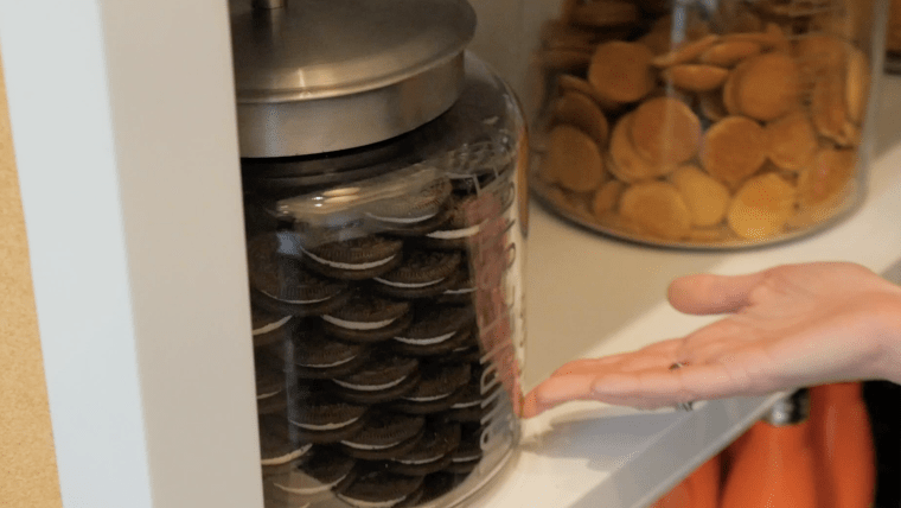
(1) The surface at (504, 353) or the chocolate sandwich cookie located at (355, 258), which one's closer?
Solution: The chocolate sandwich cookie located at (355, 258).
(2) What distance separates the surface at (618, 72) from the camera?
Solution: 98.9 cm.
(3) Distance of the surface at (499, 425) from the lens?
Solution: 79.3 cm.
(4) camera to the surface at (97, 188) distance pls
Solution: 56.0 cm.
